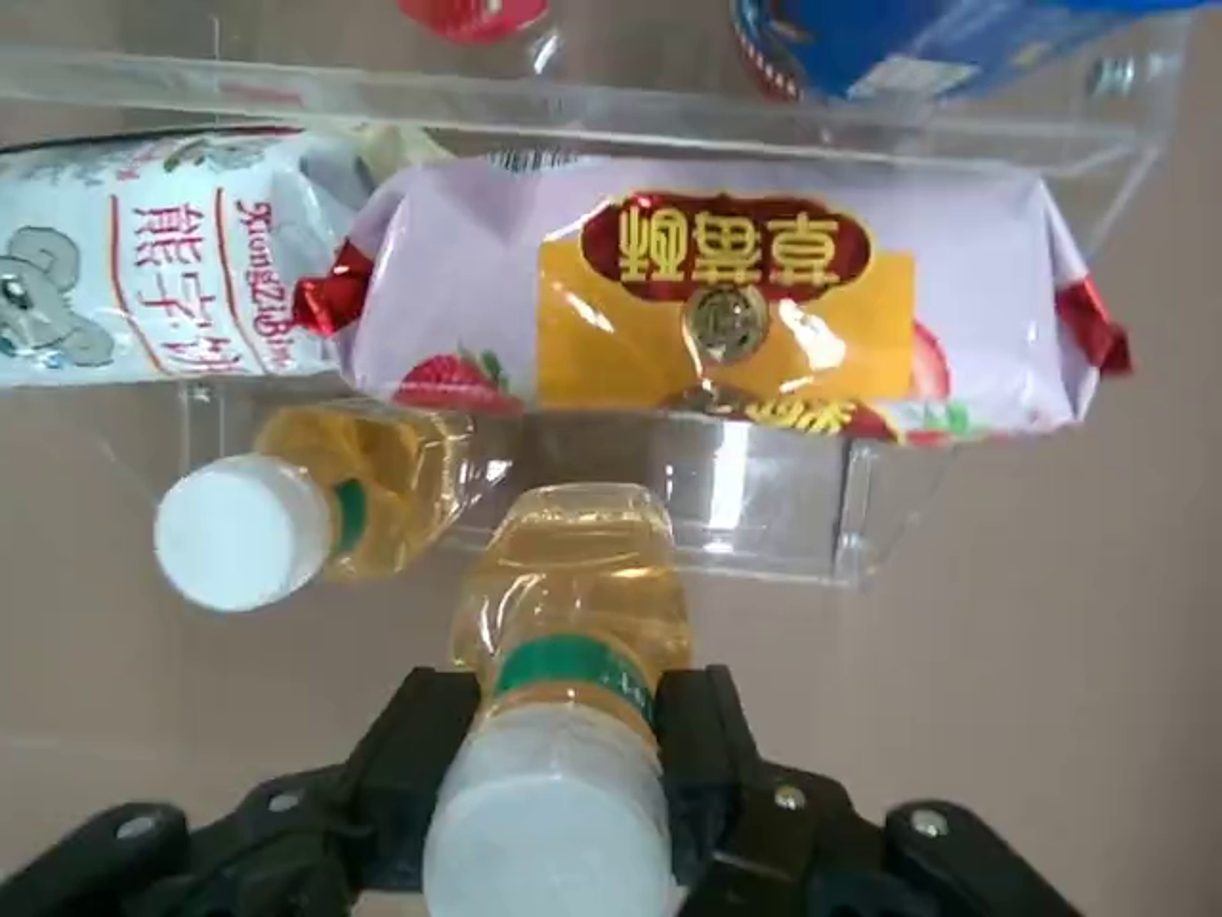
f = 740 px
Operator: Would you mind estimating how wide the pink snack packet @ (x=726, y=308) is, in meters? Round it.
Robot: ~0.06m.
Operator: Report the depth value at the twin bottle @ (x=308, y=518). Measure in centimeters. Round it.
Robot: ~20cm.
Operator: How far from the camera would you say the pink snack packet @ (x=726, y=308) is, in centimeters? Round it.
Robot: ~16cm.
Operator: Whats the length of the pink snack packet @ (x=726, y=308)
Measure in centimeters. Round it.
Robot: ~17cm.
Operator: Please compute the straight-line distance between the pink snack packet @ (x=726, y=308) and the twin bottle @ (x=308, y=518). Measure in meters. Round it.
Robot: ~0.12m.
